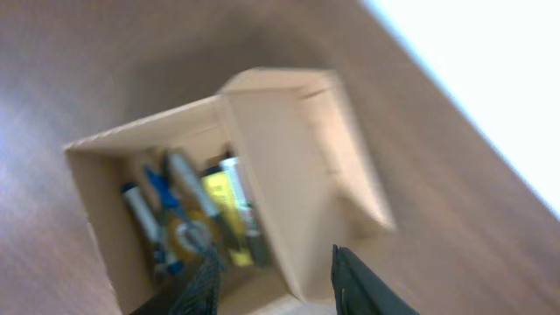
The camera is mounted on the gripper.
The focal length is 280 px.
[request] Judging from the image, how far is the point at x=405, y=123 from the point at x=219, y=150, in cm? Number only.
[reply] 24.9
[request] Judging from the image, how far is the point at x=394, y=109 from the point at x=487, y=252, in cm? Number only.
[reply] 23.3
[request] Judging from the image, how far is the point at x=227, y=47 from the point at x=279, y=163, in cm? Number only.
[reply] 17.3
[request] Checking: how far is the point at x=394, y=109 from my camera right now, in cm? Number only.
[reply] 38.1
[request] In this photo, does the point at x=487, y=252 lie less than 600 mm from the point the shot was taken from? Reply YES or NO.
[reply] YES
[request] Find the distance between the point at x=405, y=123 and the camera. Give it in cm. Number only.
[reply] 38.2
